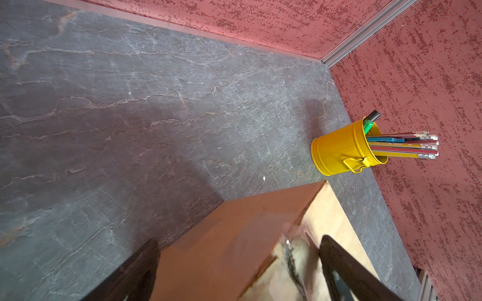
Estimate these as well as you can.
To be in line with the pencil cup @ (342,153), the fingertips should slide 8.4 inches right.
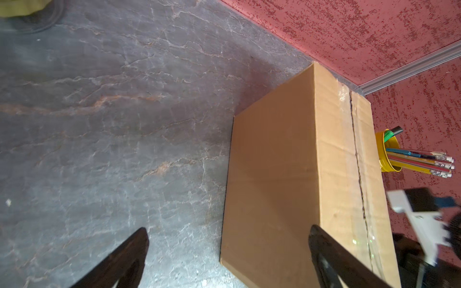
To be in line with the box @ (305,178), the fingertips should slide 2.8 inches right.
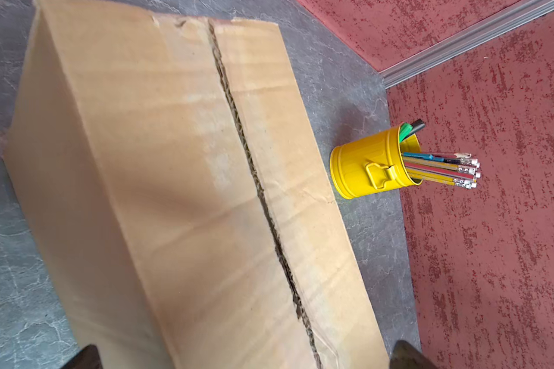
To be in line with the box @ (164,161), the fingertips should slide 1.2 inches left.
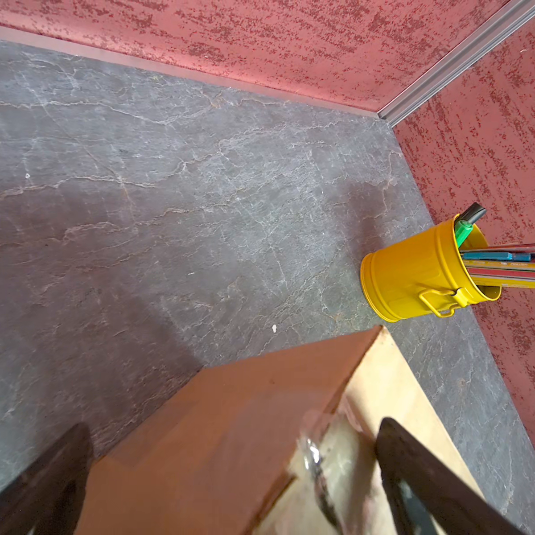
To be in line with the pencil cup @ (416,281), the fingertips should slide 8.2 inches right.
